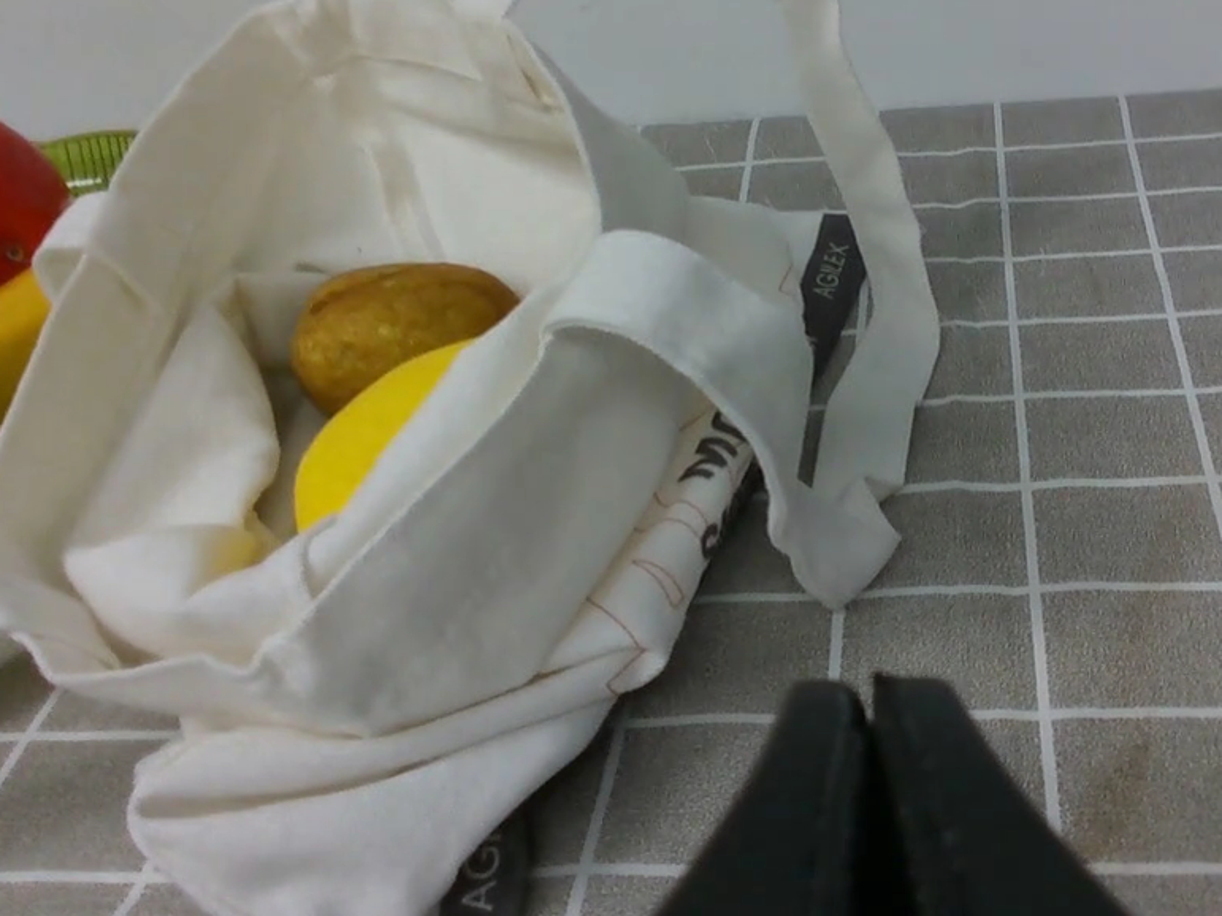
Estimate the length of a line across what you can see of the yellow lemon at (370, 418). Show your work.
Real span ~ 4.6 cm
Opposite edges: (297, 512), (421, 354)
Apparent span = sqrt((421 - 297)**2 + (512 - 354)**2) = 201 px
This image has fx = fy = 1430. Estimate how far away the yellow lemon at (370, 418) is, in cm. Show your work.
Distance = focal length * real span / apparent span = 1430 * 4.6 / 201 = 32.7 cm
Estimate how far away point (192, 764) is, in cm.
29.3
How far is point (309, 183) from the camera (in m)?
0.460
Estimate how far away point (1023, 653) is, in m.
0.339
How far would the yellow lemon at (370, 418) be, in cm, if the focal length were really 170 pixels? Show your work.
Distance = focal length * real span / apparent span = 170 * 4.6 / 201 = 3.9 cm
